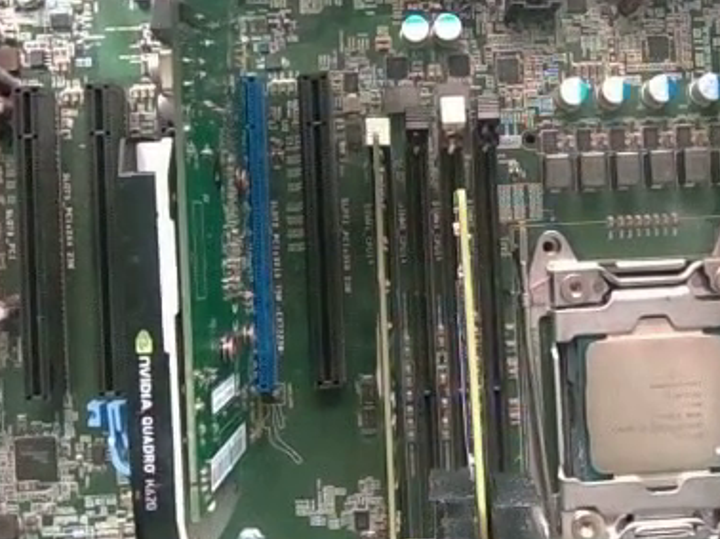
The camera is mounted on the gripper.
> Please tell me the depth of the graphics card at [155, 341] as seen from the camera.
0.159 m.
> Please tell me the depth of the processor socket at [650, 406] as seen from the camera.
0.215 m.
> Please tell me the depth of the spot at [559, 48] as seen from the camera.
0.219 m.
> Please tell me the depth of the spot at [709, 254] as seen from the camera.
0.218 m.
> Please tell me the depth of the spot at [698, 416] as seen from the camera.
0.215 m.
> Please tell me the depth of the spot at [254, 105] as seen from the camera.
0.218 m.
